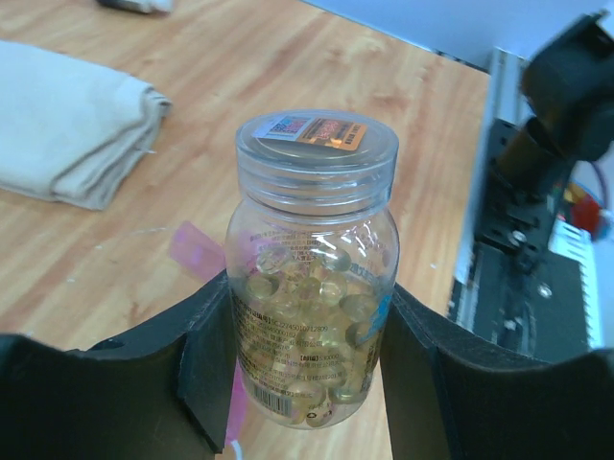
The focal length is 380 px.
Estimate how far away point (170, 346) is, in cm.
7.3
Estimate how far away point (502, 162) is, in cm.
37.5
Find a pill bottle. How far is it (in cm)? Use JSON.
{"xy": [312, 248], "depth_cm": 8.8}
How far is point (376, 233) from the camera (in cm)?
9.4
